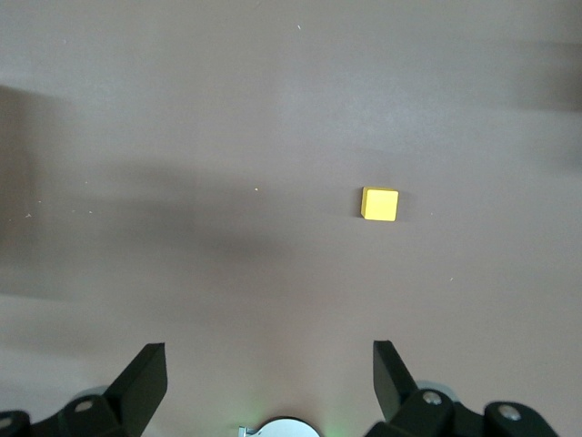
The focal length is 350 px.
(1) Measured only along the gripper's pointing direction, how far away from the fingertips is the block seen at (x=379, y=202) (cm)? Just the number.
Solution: 41.6
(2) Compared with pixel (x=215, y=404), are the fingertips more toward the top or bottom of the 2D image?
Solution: top
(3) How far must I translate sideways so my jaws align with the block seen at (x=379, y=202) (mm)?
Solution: 156 to the right
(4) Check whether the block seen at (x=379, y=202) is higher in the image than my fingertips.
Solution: yes
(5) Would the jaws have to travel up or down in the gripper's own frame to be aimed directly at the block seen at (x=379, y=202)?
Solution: up
